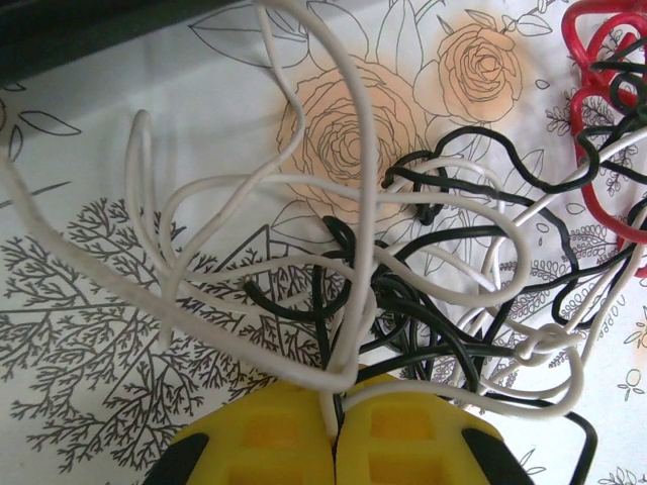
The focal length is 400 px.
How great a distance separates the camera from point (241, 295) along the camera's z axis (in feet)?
0.289

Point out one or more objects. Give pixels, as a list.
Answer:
- white cable (131, 182)

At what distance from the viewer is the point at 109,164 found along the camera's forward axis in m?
0.080

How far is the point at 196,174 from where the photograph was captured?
0.085 meters

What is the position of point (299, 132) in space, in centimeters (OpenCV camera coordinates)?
(-0.6, -2.5, 9.1)

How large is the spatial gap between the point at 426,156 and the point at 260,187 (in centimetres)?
4.2

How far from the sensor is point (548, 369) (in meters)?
0.113

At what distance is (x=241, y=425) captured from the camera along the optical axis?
67 millimetres

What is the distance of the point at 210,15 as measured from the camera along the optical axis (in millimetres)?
85

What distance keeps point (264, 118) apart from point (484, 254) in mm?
67

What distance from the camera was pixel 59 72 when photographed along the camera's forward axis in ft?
0.253

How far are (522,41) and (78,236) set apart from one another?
12.1cm

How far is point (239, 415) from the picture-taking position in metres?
0.070

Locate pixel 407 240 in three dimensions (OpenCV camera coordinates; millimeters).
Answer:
(20, -1, 99)

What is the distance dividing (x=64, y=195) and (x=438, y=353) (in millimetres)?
81
